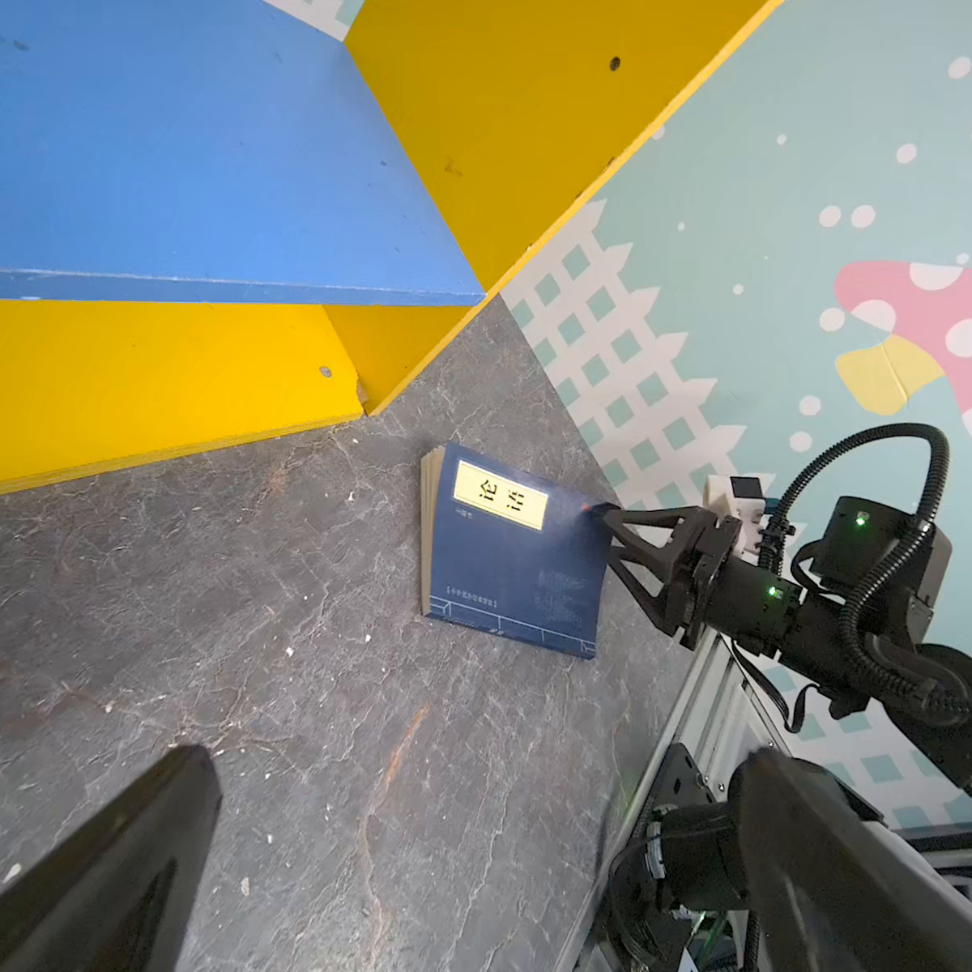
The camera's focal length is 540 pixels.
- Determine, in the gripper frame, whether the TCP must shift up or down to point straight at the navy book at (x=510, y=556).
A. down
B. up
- A
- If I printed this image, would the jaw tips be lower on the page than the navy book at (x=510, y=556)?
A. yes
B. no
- A
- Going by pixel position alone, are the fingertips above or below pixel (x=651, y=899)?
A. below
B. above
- B
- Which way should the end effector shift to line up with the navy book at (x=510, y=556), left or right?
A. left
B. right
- B
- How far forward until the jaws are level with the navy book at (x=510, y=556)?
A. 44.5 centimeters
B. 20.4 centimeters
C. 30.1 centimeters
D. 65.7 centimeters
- C
